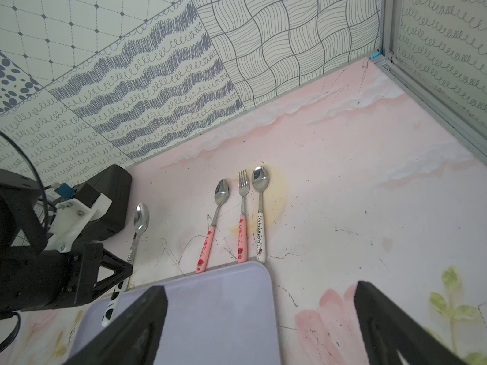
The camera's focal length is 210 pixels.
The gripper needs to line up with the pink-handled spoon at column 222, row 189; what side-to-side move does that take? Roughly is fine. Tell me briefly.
76 mm to the left, approximately.
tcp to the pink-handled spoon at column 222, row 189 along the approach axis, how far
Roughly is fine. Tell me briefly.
Something like 306 mm.
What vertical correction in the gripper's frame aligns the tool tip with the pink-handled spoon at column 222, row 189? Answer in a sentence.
Go 122 mm down.
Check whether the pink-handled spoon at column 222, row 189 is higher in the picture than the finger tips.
Yes.
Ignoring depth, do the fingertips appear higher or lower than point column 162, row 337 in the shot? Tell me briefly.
The fingertips are higher in the shot.
